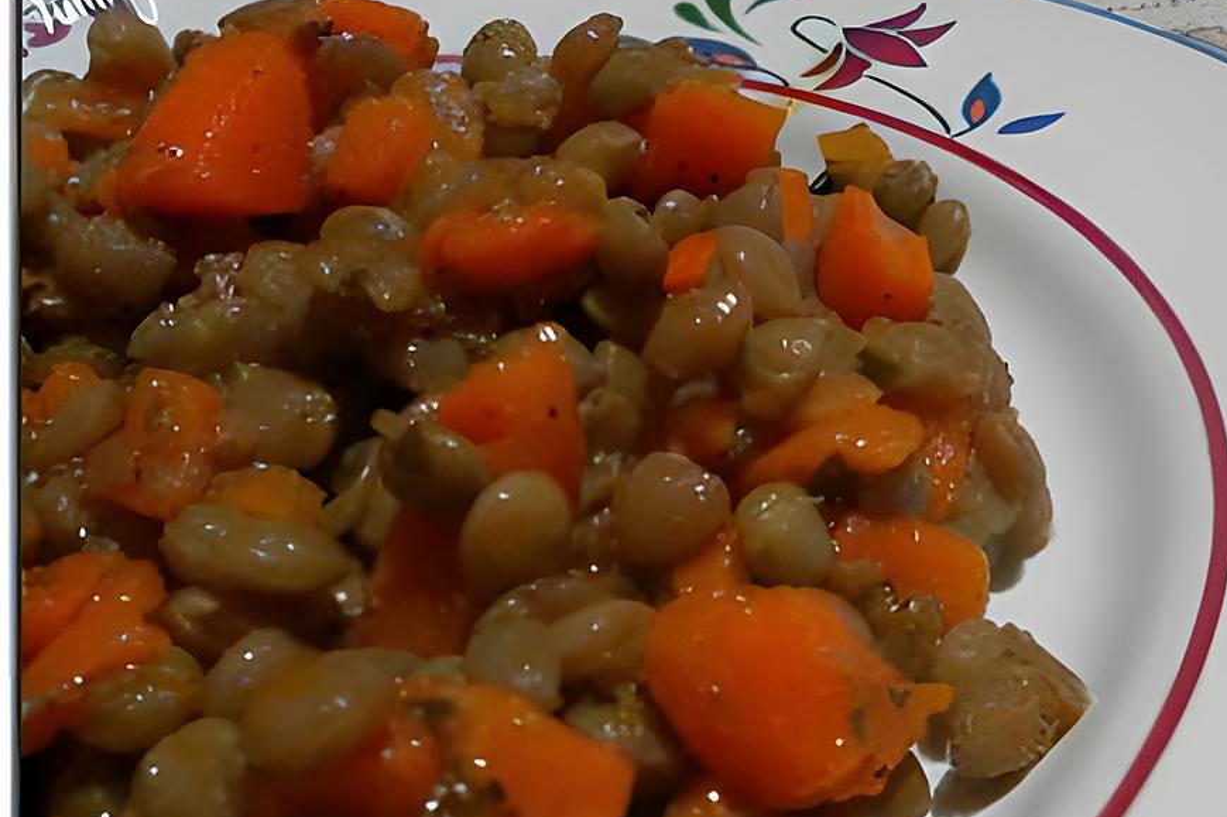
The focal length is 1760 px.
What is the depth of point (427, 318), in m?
0.139
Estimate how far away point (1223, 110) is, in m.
0.189
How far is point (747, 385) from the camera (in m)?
0.138
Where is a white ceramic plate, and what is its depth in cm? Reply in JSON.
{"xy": [1213, 508], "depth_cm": 15.3}
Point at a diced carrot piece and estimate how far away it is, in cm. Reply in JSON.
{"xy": [782, 693], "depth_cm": 12.2}
